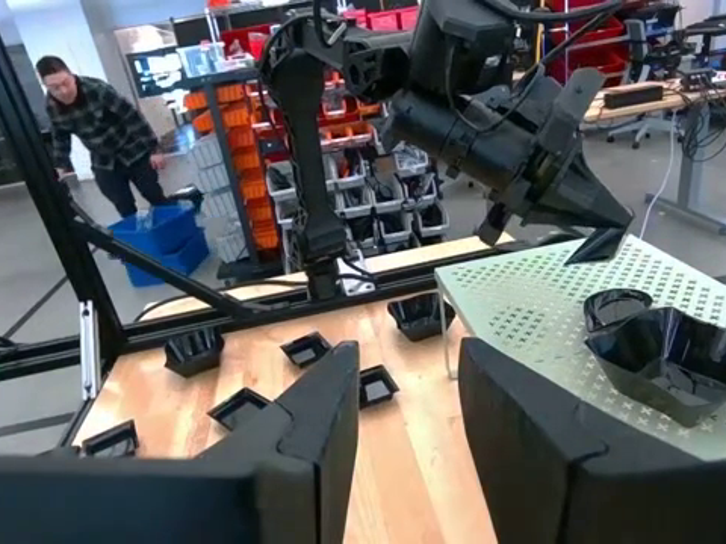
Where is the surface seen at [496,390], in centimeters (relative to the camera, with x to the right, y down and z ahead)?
(2.2, 2.0, 8.2)

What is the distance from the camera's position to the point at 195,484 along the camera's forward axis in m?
0.04

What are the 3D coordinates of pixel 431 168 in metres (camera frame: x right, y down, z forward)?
(0.328, -0.496, 2.345)

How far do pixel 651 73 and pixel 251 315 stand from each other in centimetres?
333.1

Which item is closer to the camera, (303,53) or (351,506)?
(351,506)

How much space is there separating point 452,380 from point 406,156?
1.80 meters

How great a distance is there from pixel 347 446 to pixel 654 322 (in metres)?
0.36

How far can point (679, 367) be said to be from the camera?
1.151 feet

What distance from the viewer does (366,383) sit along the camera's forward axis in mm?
614

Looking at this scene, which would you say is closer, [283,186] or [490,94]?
[490,94]

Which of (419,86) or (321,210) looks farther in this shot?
(321,210)

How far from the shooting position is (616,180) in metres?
3.43

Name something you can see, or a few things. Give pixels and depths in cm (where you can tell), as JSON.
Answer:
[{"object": "small round dish", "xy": [613, 310], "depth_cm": 40.2}, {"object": "person", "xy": [99, 129]}]

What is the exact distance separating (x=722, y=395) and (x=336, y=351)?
0.32 m

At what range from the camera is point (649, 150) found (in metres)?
3.88

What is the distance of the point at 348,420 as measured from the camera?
8.4cm

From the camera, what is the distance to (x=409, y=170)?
2300mm

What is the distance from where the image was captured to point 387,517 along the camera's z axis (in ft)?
1.47
